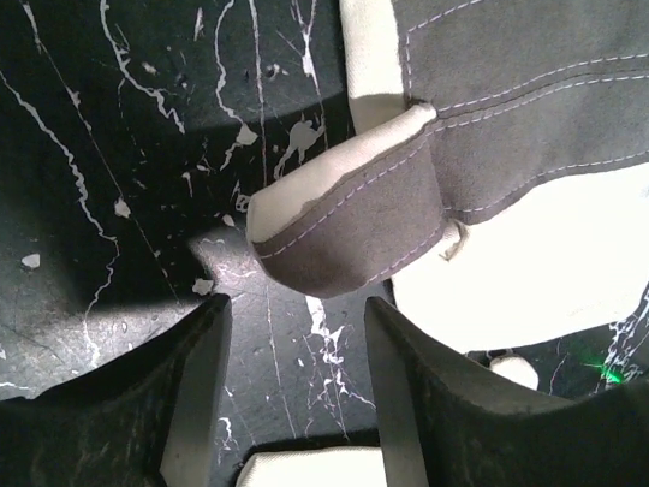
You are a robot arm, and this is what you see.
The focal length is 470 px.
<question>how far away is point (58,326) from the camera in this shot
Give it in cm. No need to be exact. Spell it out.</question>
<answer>Thirteen centimetres.</answer>
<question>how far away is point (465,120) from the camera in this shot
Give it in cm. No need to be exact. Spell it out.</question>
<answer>Fifteen centimetres.</answer>
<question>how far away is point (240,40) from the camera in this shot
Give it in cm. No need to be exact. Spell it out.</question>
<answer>Twelve centimetres.</answer>
